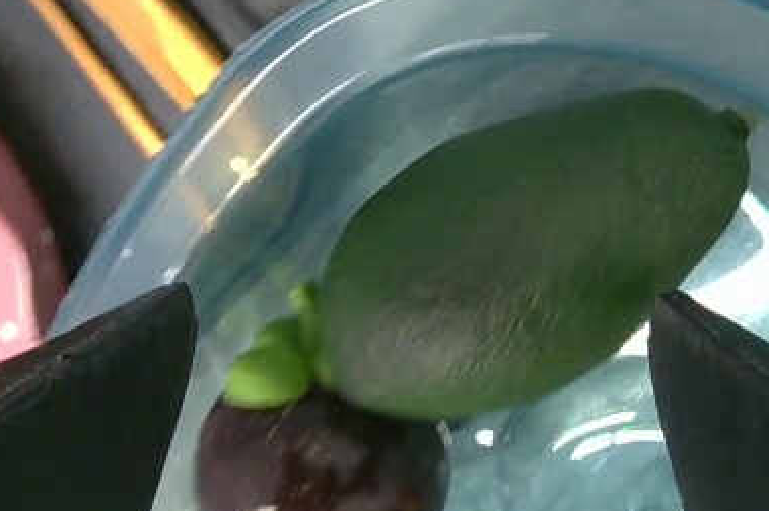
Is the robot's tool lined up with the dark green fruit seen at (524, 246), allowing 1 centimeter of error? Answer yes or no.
no
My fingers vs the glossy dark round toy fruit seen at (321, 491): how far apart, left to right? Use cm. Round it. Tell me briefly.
2 centimeters left, approximately.
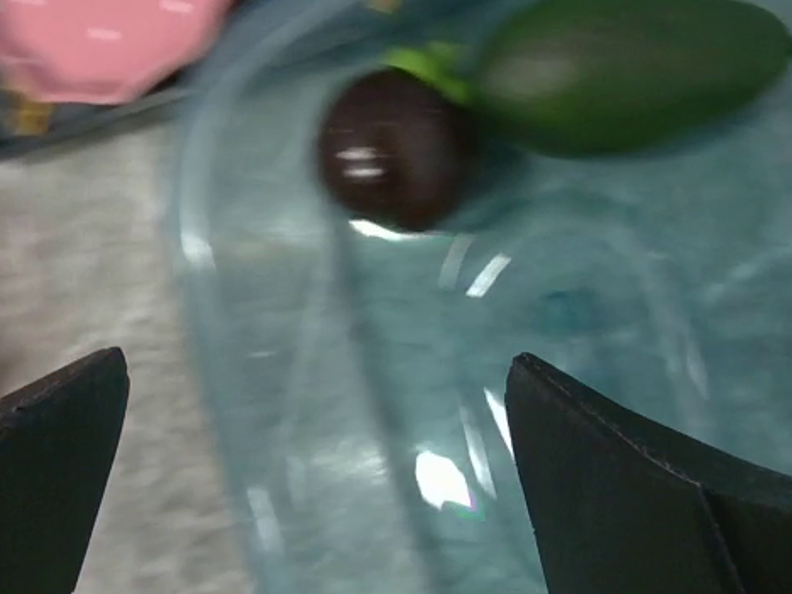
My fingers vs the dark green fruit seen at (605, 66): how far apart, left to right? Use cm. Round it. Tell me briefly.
9 centimeters right, approximately.
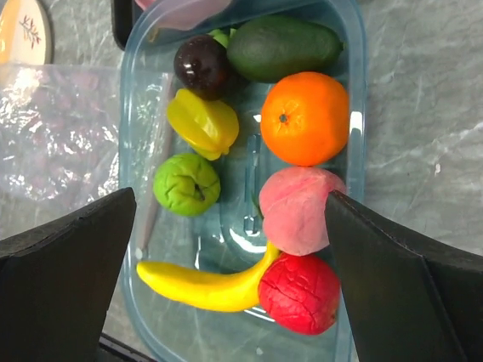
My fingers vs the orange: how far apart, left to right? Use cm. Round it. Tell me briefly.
5 centimeters right, approximately.
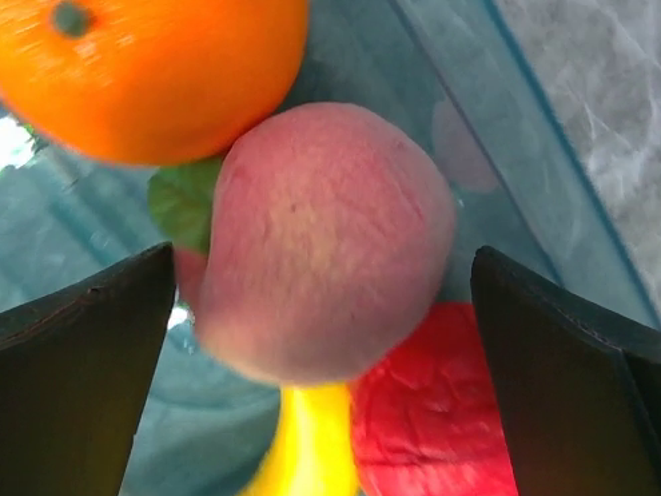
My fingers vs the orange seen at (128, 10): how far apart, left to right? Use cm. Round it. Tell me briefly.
4 centimeters left, approximately.
